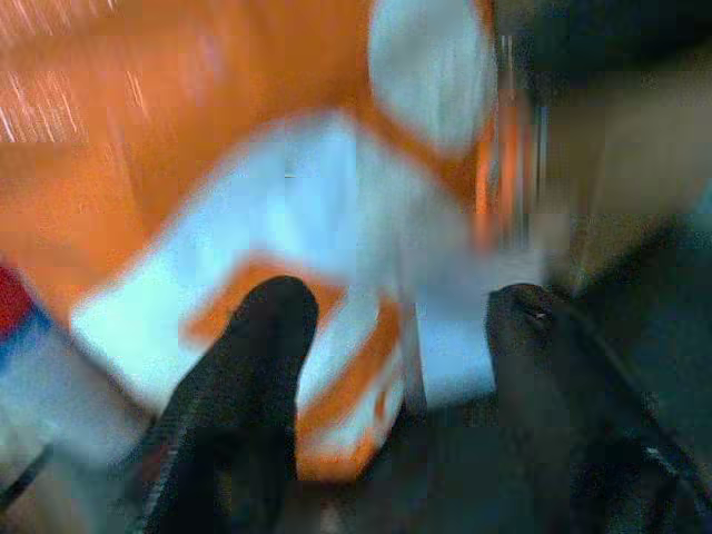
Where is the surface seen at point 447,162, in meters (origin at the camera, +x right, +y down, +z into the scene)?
(0.051, -0.062, 0.257)

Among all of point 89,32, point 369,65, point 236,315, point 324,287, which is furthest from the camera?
point 324,287

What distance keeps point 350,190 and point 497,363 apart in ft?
0.45

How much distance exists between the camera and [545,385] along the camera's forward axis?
7.2 cm

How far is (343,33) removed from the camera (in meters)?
0.18

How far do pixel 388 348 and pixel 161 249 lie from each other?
0.496 ft

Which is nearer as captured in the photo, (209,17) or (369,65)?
(209,17)

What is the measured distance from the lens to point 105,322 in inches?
7.70

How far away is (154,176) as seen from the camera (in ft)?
0.52

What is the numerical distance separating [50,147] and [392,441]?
0.28 meters

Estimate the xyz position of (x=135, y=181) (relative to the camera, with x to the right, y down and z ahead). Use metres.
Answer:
(-0.079, -0.032, 0.158)

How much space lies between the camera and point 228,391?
0.07 m

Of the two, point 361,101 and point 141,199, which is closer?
point 141,199

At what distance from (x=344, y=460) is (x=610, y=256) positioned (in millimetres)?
270

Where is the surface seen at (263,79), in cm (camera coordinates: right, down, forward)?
(-3.5, -7.0, 16.3)

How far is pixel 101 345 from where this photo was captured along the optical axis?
0.21 meters

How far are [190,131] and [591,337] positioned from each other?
14.2 cm

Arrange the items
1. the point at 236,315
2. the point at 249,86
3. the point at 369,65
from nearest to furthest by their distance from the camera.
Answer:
the point at 236,315 < the point at 249,86 < the point at 369,65

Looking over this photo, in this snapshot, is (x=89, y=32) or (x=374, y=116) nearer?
(x=89, y=32)

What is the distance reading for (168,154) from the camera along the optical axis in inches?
6.23

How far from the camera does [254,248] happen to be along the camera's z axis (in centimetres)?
19.3

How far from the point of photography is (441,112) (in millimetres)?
237

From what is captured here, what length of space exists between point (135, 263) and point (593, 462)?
166 mm
